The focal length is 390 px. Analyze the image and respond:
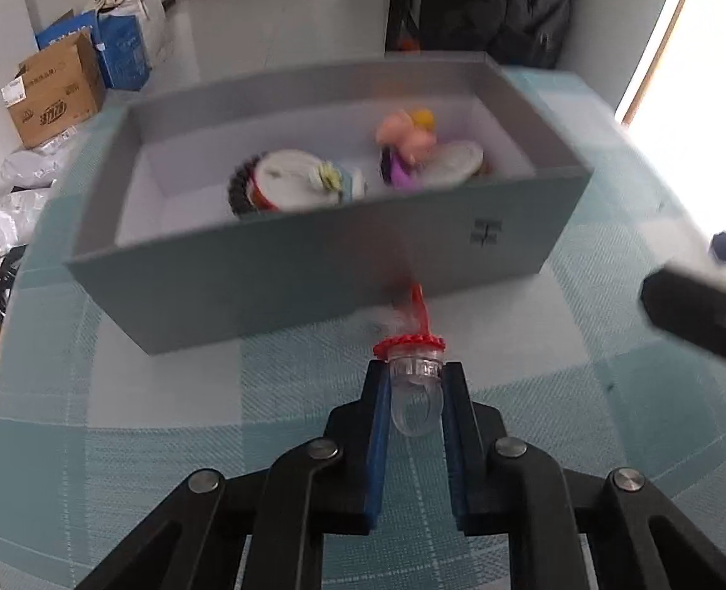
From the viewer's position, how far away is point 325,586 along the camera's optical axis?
0.334ft

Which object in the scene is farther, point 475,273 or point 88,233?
point 475,273

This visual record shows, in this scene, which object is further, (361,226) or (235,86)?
(235,86)

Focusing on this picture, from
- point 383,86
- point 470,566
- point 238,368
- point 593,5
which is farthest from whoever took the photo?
point 593,5

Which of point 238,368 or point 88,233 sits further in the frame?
point 238,368

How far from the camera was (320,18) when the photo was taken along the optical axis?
1.37 m

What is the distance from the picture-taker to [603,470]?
0.12 m

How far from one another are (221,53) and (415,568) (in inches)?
62.34

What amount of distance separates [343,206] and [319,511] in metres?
0.08

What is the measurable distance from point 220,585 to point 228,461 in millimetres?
74

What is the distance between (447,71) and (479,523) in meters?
0.19

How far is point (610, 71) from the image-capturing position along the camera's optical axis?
0.34m

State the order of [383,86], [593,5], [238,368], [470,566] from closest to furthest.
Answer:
[470,566]
[238,368]
[383,86]
[593,5]

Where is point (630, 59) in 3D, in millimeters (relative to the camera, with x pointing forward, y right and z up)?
(297, 292, 267)

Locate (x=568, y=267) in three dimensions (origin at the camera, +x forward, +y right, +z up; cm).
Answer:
(17.0, 10.0, 1.3)

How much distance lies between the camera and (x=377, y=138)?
178mm

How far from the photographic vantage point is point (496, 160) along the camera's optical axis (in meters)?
0.18

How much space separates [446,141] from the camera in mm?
204

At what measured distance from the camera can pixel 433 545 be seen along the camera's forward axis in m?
0.11

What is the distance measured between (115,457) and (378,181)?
0.18 metres

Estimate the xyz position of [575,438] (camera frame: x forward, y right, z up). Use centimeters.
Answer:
(12.6, 8.1, -5.7)

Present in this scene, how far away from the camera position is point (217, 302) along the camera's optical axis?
0.416ft

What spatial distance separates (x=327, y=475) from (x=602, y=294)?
0.15 meters
